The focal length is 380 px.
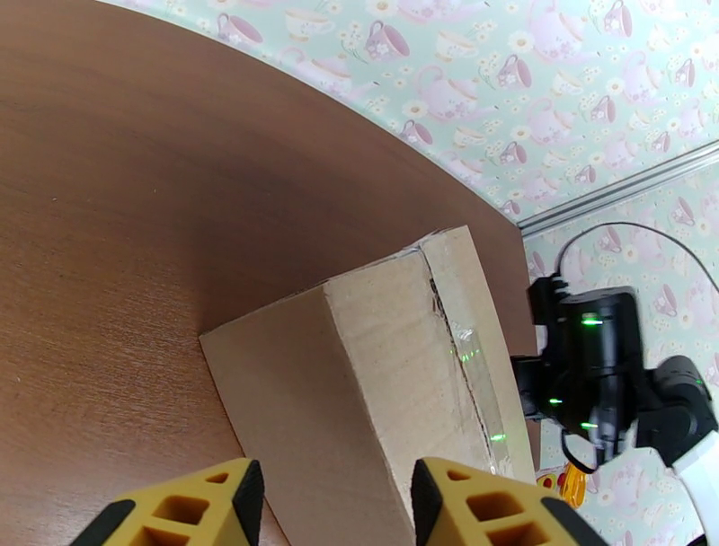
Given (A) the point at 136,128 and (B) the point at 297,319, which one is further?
(A) the point at 136,128

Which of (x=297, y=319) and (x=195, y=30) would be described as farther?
(x=195, y=30)

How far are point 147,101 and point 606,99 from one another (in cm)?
63.4

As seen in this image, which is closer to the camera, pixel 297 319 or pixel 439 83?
pixel 297 319

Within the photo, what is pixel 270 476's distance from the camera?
0.784 feet

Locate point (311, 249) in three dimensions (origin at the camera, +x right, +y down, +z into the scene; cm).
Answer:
(-2.8, -3.2, 36.4)

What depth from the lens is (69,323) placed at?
208mm

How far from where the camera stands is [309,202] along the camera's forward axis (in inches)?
14.94

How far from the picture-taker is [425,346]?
177 mm

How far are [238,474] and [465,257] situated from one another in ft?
0.603

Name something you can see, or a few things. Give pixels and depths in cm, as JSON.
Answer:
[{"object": "box", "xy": [378, 394], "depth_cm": 15.4}]

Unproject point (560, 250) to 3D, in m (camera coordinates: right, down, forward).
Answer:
(0.493, -0.071, 0.741)

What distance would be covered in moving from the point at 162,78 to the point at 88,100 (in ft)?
0.270

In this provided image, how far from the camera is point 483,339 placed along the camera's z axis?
21.1 centimetres

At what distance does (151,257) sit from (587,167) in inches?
29.24

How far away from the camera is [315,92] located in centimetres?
43.6

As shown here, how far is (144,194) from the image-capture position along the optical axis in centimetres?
26.8

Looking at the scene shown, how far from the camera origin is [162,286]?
262 mm
